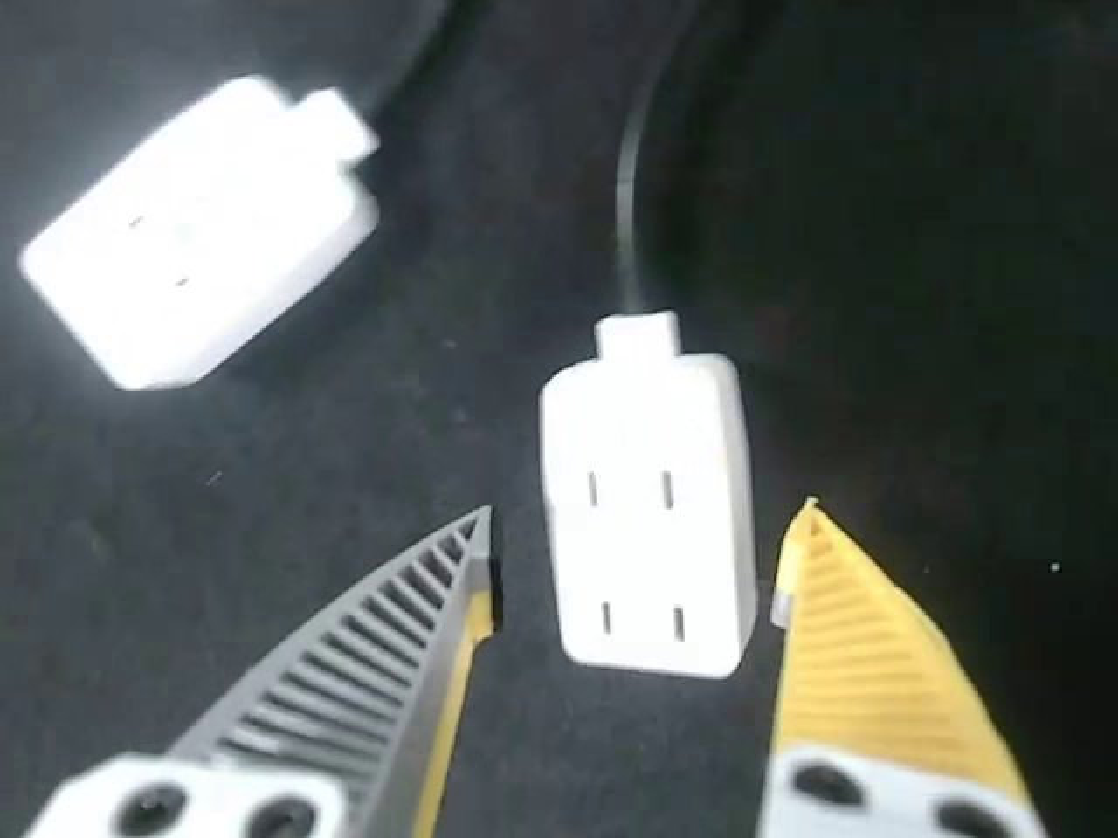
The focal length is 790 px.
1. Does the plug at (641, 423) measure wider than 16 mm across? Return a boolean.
true
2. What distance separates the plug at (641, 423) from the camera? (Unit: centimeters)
12 cm
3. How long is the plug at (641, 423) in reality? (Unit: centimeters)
6 cm
